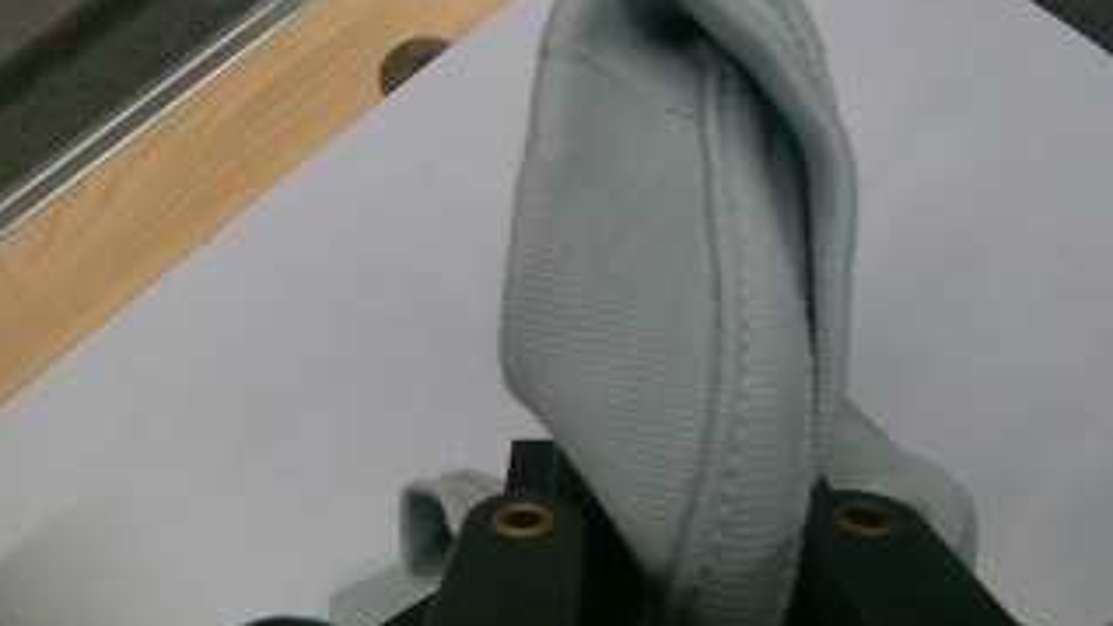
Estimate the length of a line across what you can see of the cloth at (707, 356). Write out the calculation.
Real size ≈ 3.7 cm
Endpoints: (501, 343), (846, 366)
Apparent size = √((846 - 501)² + (366 - 343)²) = 346 px
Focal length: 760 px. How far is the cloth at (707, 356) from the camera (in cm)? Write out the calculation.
Depth = focal length · real size / apparent size = 760 · 3.7 / 346 = 8.1 cm
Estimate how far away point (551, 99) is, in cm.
8.3
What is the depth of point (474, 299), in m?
0.362
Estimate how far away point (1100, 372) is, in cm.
33.6
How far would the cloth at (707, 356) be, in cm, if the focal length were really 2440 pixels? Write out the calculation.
Depth = focal length · real size / apparent size = 2440 · 3.7 / 346 = 26.1 cm
